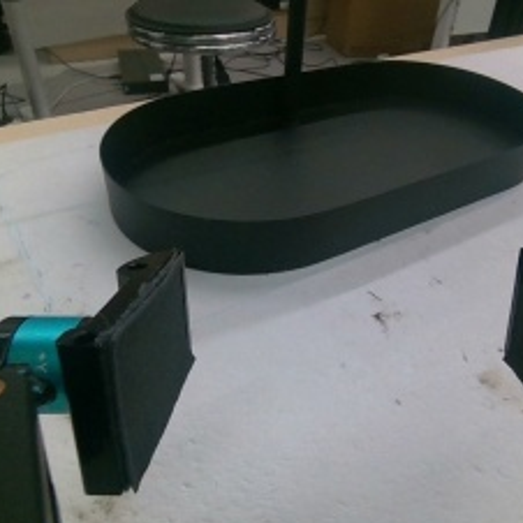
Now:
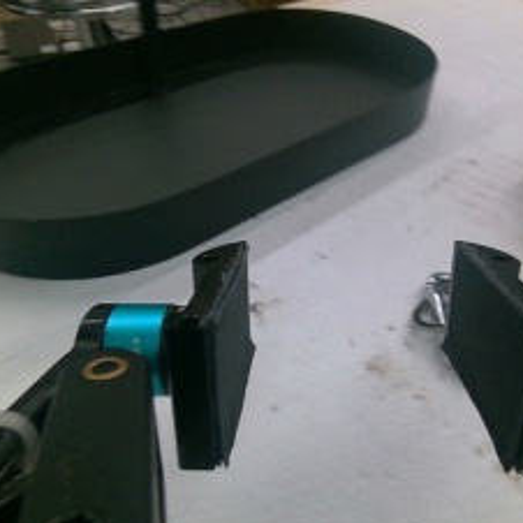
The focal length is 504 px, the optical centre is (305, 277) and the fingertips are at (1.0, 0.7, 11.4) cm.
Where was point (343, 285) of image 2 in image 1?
[457, 308]
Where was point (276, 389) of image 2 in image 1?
[400, 387]
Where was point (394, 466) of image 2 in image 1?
[505, 465]
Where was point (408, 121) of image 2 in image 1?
[517, 172]
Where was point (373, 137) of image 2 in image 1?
[484, 183]
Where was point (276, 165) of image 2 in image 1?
[402, 198]
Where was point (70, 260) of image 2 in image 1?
[224, 256]
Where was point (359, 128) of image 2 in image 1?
[472, 174]
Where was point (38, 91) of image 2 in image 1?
[192, 115]
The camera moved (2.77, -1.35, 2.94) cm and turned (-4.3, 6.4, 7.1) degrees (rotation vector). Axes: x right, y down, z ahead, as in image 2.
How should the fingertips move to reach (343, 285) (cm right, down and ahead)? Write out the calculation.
Same point in image 1: (457, 308)
Lens distortion: small
With the camera's turn undone = (457, 308) rotated by (4.3, -6.4, -7.1) degrees = (398, 255)
Shift in x = 398 - 343 = 55 px
Pixels from centre = 398 - 305 = 93 px
Depth = (focal length * move right - pixels from centre * move ahead) / shift = (504 * 2.77 - 93 * 2.94) / 55 = (1396.08 - 273.42) / 55 = 1122.66 / 55 = 20.4 cm
Right of the camera = (x - centre x) * depth / focal length = (343 - 305) * 20.4 / 504 = 1.5 cm
Down from the camera = (y - centre y) * depth / focal length = (285 - 277) * 20.4 / 504 = 0.3 cm
Offset = (right, down, depth) - fingertips = (1.5, 0.3, 20.4) - (1.0, 0.7, 11.4) = (0.5, -0.4, 9.0) cm
Between the fingers? no
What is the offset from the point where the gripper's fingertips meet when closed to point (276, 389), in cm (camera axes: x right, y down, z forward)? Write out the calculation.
Same point in image 1: (400, 387)
Lens distortion: small
With the camera's turn undone = (400, 387) rotated by (4.3, -6.4, -7.1) degrees = (352, 338)
Shift in x = 352 - 276 = 76 px
Pixels from centre = 352 - 305 = 47 px
Depth = (focal length * move right - pixels from centre * move ahead) / shift = (504 * 2.77 - 47 * 2.94) / 76 = (1396.08 - 138.18) / 76 = 1257.9 / 76 = 16.6 cm
Right of the camera = (x - centre x) * depth / focal length = (276 - 305) * 16.6 / 504 = -1.0 cm
Down from the camera = (y - centre y) * depth / focal length = (389 - 277) * 16.6 / 504 = 3.7 cm
Offset = (right, down, depth) - fingertips = (-1.0, 3.7, 16.6) - (1.0, 0.7, 11.4) = (-2.0, 3.0, 5.2) cm
Between the fingers? no
